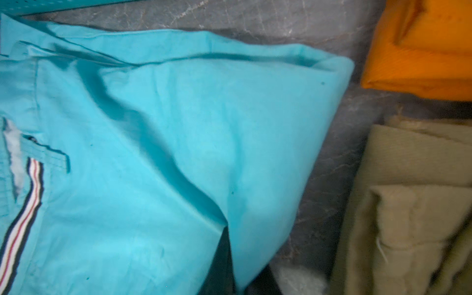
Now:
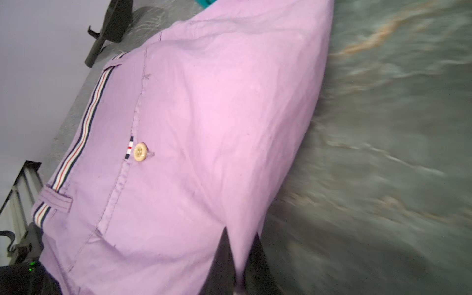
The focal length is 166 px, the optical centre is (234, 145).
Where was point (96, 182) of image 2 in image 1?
out of view
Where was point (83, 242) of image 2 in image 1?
out of view
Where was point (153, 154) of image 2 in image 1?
out of view
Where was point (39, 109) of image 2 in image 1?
out of view
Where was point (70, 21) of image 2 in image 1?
out of view
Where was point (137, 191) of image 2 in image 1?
out of view
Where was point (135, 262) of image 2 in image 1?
out of view
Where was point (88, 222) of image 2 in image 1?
out of view
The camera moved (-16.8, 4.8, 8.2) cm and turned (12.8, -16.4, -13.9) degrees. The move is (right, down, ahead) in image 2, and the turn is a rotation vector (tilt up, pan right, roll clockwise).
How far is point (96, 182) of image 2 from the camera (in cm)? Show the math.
Match in image 1: out of view, so can't triangulate
Depth: about 15.6 cm
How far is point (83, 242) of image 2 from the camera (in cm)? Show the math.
Match in image 1: out of view, so can't triangulate
Depth: about 13.8 cm
